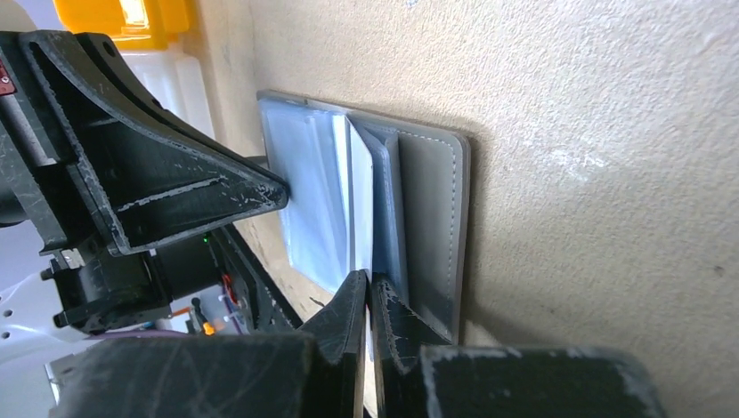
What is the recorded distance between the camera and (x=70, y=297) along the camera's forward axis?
0.349 meters

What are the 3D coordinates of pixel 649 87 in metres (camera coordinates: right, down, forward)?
(0.055, -0.024, 0.074)

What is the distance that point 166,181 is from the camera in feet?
0.639

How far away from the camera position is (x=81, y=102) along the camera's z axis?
0.171 m

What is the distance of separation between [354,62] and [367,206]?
0.056 meters

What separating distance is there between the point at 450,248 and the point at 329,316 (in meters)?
0.051

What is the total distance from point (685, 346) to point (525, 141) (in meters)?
0.058

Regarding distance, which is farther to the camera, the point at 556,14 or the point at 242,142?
the point at 242,142

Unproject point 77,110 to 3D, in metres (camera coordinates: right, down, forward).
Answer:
(-0.128, -0.043, 0.170)

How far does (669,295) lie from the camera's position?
0.082m

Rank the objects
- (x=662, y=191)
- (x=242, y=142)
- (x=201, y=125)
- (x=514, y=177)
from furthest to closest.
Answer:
(x=201, y=125) > (x=242, y=142) > (x=514, y=177) > (x=662, y=191)

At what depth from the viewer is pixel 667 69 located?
7.1cm

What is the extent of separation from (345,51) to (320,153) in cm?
4.6

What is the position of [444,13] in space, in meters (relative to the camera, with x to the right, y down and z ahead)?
(0.021, -0.055, 0.109)

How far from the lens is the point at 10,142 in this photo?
0.154 meters

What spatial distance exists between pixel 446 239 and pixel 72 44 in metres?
0.177

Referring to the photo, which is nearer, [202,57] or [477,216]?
[477,216]

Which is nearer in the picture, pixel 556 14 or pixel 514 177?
pixel 556 14

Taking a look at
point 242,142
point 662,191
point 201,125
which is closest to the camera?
point 662,191

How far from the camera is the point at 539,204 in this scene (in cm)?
10.2

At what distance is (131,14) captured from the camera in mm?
271

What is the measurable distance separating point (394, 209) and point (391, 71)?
0.048 m

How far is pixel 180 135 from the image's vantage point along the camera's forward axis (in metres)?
0.189
